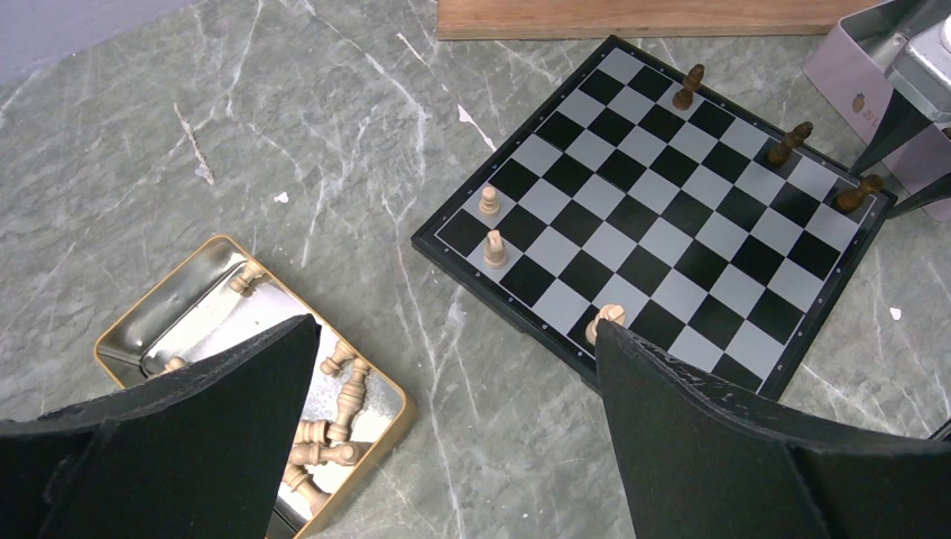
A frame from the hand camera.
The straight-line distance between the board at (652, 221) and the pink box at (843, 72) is 23.4 cm.
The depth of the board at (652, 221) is 38.4 cm.
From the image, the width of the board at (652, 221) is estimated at 27.9 cm.
